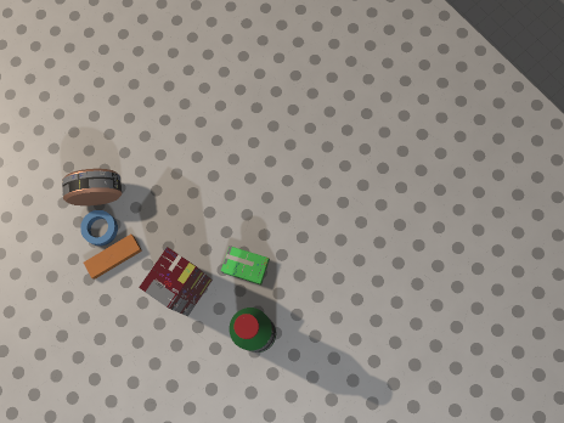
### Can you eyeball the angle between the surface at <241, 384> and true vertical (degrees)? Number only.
90

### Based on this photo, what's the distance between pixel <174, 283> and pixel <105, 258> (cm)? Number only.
19.1

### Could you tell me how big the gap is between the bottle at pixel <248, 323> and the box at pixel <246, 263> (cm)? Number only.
4.2

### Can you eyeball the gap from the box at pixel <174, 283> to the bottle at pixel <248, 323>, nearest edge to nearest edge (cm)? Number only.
7.1

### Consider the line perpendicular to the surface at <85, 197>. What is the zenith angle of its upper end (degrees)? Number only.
88

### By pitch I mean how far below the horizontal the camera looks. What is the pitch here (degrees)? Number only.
78

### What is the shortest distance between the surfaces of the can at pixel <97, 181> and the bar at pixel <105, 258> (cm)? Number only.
5.6

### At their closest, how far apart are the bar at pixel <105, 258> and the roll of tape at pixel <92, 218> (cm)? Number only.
0.9

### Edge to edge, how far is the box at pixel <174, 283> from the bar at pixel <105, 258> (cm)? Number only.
6.6

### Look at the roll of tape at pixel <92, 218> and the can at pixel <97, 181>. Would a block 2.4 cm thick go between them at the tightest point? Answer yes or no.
No

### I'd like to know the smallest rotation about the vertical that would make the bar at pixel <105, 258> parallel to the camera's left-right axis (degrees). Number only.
31

